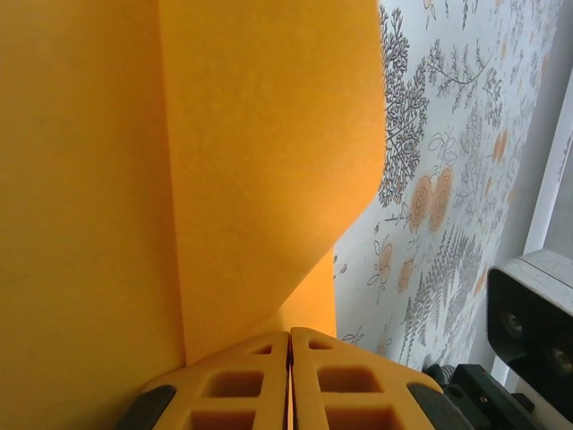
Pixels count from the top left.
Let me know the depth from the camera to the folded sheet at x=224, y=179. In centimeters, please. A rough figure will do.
7

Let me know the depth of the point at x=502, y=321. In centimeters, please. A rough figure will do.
13

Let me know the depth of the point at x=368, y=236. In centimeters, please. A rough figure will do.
13

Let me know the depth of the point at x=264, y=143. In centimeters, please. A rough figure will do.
7

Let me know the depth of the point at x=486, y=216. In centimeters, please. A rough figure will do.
39

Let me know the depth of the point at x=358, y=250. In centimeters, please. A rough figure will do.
13

